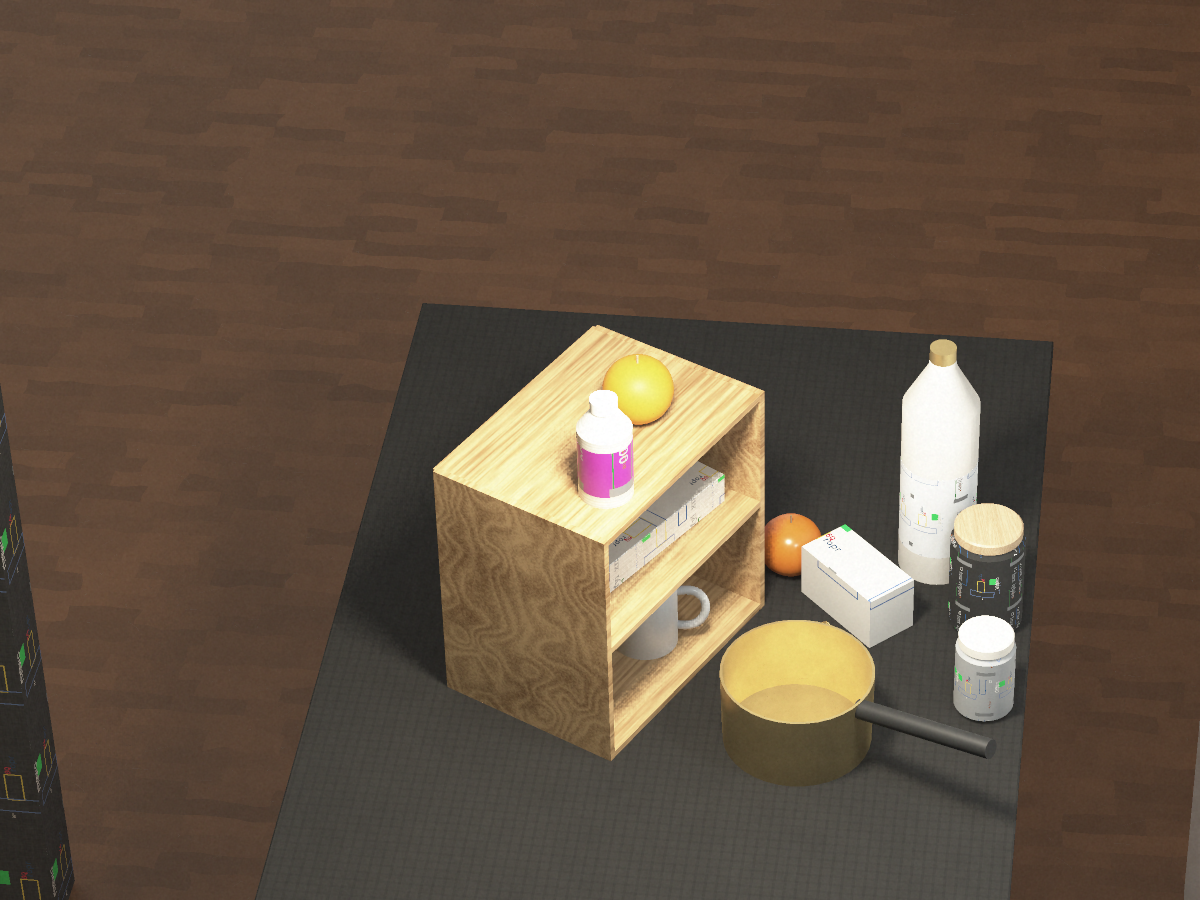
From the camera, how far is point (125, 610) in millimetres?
6111

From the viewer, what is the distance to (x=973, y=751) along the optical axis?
428.4 cm

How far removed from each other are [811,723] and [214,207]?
9.234ft

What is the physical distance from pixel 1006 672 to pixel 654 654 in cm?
40.4

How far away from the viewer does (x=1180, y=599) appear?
6.070 meters

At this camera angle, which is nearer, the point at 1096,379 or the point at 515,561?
the point at 515,561

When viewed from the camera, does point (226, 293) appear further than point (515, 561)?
Yes

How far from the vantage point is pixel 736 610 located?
4.629 meters

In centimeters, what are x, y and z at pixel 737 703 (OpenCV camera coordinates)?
(14.9, 27.4, 437.8)

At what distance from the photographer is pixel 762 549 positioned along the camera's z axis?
458.9 centimetres

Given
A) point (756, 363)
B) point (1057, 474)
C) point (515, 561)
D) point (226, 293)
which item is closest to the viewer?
point (515, 561)

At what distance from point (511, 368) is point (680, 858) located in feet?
2.907

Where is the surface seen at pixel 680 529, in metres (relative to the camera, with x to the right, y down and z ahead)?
(0.089, 0.088, 4.491)

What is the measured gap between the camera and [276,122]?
23.369ft

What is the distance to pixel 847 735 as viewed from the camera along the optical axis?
438.7 centimetres

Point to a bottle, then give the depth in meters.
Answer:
(605, 453), 4.253 meters

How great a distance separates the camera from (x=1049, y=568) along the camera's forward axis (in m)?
6.133

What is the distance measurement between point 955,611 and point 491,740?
55.0 centimetres
